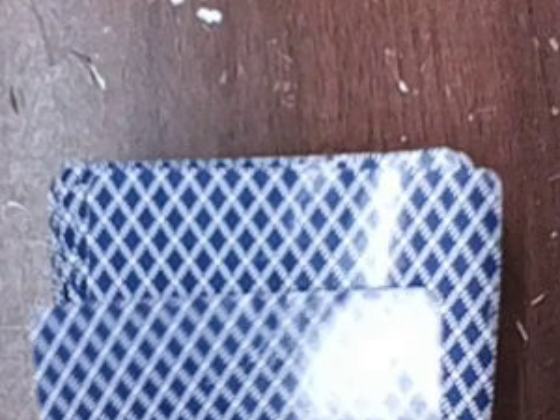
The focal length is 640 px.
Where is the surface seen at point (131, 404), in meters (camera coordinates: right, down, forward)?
(-0.020, 0.026, 0.082)

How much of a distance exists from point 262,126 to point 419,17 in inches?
1.43

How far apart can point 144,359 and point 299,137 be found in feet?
0.168

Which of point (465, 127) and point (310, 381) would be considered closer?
point (310, 381)

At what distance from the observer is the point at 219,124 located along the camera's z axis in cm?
11.5

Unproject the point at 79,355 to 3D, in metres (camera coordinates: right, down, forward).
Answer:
(-0.028, 0.020, 0.083)

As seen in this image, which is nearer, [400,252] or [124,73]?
[400,252]

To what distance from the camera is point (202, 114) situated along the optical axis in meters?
0.115

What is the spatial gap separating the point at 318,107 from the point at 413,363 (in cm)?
5.2

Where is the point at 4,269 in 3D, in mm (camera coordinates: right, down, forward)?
(-53, 11, 115)

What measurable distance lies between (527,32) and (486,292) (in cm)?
5.9

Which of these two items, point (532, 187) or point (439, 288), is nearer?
point (439, 288)

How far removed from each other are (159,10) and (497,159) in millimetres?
70

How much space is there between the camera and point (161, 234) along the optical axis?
85mm

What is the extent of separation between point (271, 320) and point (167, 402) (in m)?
0.018

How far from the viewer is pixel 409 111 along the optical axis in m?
0.115

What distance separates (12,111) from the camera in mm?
115

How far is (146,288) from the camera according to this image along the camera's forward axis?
0.277 feet

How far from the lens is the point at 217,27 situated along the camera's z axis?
11.5 cm

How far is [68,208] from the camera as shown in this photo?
8.6 centimetres

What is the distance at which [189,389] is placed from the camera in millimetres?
82
